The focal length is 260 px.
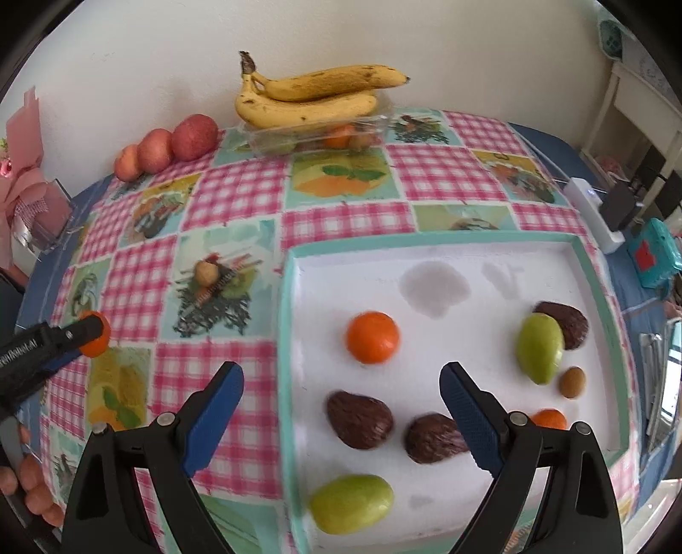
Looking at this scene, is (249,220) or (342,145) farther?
(342,145)

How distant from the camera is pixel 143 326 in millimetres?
205

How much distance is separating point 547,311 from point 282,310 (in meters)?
0.205

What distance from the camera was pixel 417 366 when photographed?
17.4 centimetres

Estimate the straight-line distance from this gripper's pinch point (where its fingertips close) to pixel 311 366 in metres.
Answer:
0.057

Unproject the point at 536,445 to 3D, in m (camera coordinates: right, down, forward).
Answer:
(0.059, 0.046, 0.052)

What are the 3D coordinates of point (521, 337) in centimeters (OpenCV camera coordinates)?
(13.3, 3.3, 15.7)

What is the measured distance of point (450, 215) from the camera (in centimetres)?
22.8

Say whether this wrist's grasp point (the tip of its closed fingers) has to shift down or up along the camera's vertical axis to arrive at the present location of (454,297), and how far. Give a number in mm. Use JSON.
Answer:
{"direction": "up", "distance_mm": 33}

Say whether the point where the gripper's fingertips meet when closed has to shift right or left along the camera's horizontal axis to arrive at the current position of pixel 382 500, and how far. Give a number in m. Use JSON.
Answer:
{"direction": "right", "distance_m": 0.023}

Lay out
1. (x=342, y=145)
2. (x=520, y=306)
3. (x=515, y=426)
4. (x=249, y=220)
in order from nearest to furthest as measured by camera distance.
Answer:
(x=515, y=426)
(x=520, y=306)
(x=249, y=220)
(x=342, y=145)

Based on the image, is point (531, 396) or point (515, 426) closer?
point (515, 426)

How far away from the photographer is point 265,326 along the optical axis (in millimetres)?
198

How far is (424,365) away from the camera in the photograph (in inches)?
6.84

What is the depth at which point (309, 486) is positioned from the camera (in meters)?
0.141

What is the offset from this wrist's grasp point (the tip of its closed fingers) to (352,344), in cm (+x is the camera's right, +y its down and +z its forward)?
(0.7, -0.4, 3.2)

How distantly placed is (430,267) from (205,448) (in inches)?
7.80

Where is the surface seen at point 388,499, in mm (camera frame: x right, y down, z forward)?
(28, 118, 114)

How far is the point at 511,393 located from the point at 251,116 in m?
0.364

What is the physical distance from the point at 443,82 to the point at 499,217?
11.06 inches

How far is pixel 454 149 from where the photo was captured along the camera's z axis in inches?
11.48

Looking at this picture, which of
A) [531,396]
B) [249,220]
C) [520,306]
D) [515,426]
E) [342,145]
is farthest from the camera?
[342,145]

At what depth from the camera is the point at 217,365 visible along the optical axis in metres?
0.186

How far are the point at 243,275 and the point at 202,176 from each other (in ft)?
0.627

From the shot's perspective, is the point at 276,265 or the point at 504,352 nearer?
the point at 504,352

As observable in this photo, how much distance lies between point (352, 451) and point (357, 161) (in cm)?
28.5

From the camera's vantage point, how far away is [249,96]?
22.6cm
